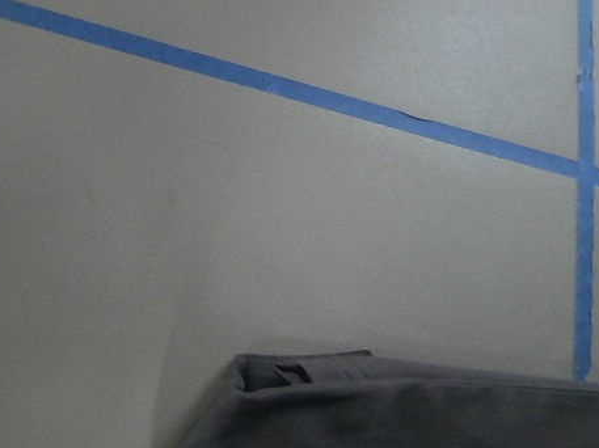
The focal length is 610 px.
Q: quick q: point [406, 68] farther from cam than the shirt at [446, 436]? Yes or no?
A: yes
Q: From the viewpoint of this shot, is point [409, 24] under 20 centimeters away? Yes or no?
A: no
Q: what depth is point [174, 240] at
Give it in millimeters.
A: 258
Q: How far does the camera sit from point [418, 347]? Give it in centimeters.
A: 27.0
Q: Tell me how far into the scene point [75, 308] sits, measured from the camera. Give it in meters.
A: 0.244
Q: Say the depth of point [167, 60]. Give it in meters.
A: 0.277
